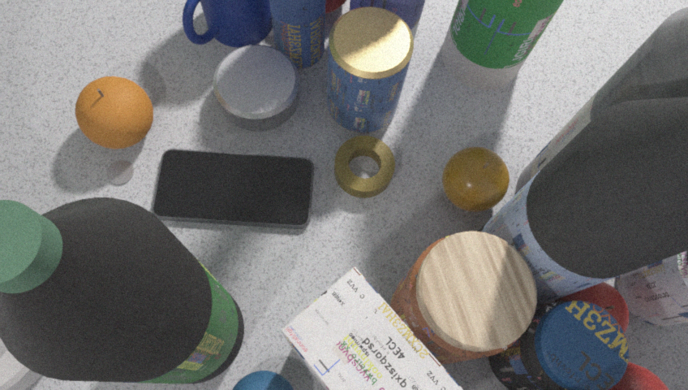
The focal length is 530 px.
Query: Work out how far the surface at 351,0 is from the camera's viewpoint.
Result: 53.4 centimeters
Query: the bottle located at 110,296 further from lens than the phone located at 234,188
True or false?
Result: false
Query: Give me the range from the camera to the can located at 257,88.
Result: 52.0 centimeters
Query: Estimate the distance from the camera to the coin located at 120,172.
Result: 51.8 centimeters
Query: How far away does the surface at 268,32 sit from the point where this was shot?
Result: 57.9 centimeters
